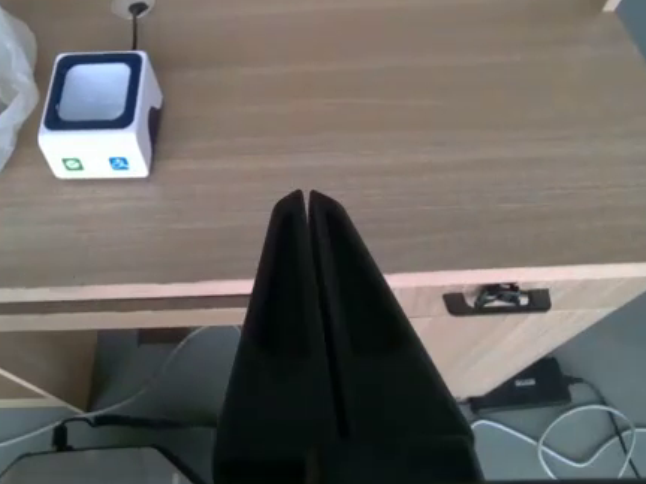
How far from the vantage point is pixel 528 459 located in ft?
3.51

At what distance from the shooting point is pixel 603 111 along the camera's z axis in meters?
0.53

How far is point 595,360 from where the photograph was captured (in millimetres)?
1188

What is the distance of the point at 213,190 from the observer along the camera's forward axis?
44.9cm

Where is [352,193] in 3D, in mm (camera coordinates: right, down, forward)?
(26, -45, 459)

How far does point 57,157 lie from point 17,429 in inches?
32.94

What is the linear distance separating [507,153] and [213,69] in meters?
0.32

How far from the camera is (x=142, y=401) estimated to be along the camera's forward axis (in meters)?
1.01

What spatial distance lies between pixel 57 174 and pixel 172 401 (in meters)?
0.71

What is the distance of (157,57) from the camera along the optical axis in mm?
532

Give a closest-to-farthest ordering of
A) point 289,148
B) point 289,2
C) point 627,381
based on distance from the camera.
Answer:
1. point 289,148
2. point 289,2
3. point 627,381

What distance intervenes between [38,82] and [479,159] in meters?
0.47

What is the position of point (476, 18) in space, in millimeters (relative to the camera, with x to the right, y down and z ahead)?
(179, -264, 595)

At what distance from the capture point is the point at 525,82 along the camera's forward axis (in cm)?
54.5

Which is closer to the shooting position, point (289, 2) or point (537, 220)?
point (537, 220)

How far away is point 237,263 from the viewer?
41.4cm

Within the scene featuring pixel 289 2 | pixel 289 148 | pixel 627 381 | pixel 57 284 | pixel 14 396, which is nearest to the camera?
pixel 57 284

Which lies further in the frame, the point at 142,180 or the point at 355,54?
the point at 355,54

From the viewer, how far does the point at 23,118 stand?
459 millimetres

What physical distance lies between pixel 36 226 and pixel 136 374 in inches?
27.94

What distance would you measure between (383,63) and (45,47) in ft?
1.28

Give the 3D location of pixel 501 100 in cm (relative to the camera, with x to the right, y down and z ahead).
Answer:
(18.4, -14.8, 53.0)

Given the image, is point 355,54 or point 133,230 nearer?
point 133,230
